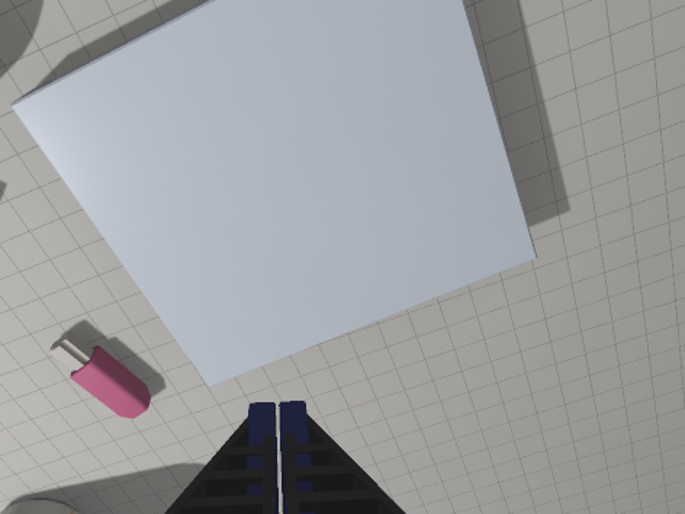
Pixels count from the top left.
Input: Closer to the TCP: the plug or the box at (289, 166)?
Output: The box.
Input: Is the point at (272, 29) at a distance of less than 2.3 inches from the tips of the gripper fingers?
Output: No.
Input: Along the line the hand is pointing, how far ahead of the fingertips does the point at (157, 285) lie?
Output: Around 4.5 inches.
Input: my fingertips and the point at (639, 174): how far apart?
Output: Around 8.3 inches.
